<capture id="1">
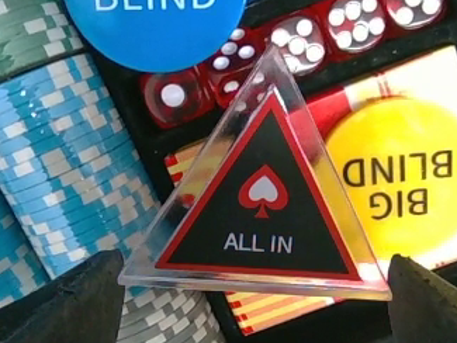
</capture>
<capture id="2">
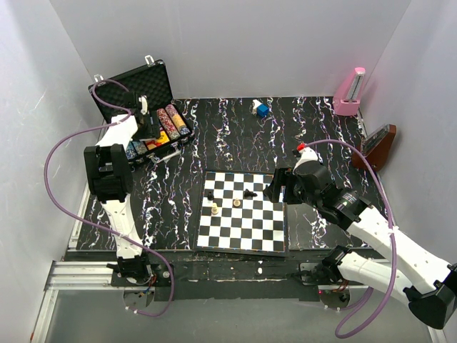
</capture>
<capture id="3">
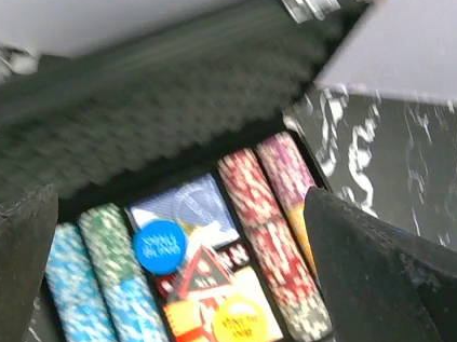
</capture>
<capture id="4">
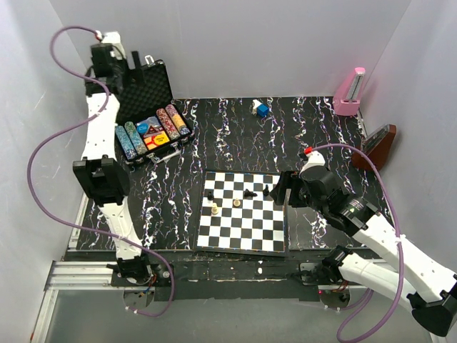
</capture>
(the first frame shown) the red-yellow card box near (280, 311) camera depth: 7.0 inches
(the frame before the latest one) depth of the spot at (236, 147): 16.7 inches
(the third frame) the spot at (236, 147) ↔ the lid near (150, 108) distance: 6.0 inches
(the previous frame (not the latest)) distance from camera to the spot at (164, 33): 8.6 inches
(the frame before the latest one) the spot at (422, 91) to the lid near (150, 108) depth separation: 8.2 inches
